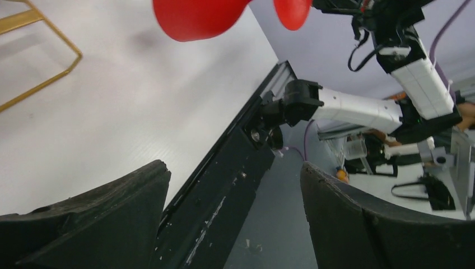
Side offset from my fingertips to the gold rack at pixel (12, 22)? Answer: Left 21.7 cm
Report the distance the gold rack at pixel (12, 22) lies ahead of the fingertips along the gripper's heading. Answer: 14.9 cm
